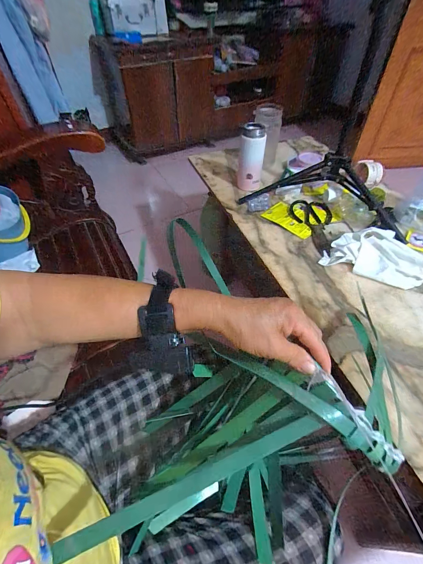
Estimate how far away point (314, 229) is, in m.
0.680
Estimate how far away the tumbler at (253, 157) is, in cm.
76.9
